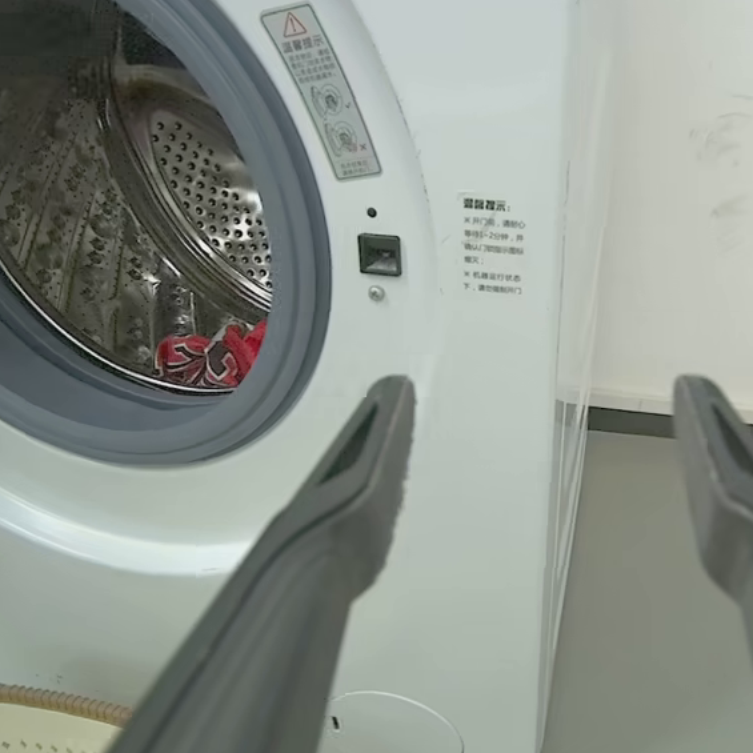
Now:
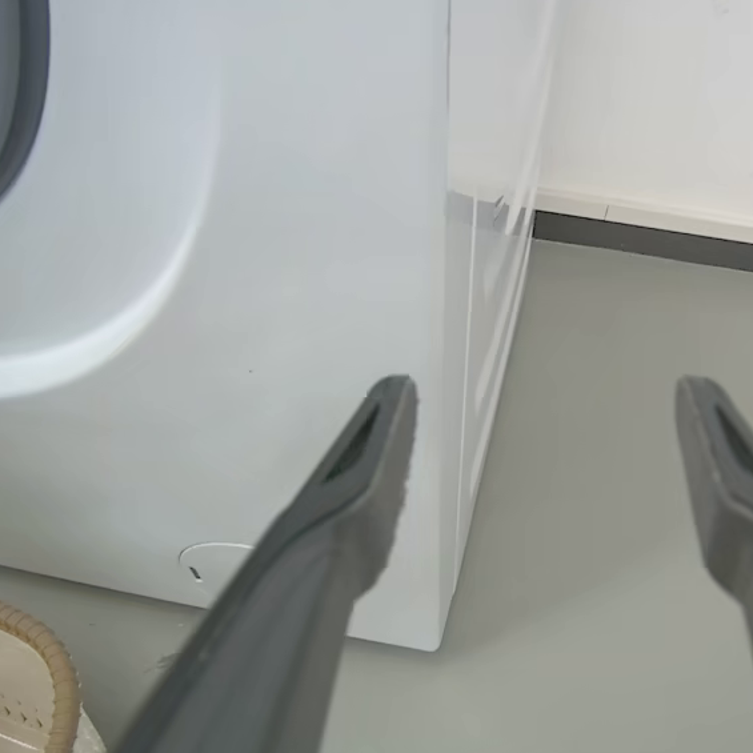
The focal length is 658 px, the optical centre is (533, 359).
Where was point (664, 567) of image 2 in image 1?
[728, 721]
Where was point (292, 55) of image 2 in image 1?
[479, 359]
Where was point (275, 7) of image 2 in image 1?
[472, 338]
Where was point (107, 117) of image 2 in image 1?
[353, 388]
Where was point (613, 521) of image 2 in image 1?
[679, 681]
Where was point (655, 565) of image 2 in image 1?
[719, 720]
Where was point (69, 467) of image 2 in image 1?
hidden
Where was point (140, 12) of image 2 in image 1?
[387, 335]
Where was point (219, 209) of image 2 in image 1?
[421, 440]
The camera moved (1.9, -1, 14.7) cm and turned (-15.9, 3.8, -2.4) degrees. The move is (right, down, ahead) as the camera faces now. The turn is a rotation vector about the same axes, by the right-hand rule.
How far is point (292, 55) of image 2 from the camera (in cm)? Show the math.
In image 1: (479, 359)
Lens distortion: small
Without the rotation = (479, 359) rotated by (15.9, -3.8, 2.4) degrees = (435, 167)
Shift in x = 435 - 292 = 143 px
Pixels from centre = 435 - 533 = -98 px
Depth = (focal length * move right - pixels from centre * move ahead) / shift = (658 * 1.9 - (-98) * 14.7) / 143 = (1250.2 - (-1440.6)) / 143 = 2690.8 / 143 = 18.8 cm
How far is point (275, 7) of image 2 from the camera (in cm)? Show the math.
In image 1: (472, 338)
Lens distortion: small
Without the rotation = (472, 338) rotated by (15.9, -3.8, 2.4) degrees = (428, 144)
Shift in x = 428 - 275 = 153 px
Pixels from centre = 428 - 533 = -105 px
Depth = (focal length * move right - pixels from centre * move ahead) / shift = (658 * 1.9 - (-105) * 14.7) / 153 = (1250.2 - (-1543.5)) / 153 = 2793.7 / 153 = 18.3 cm
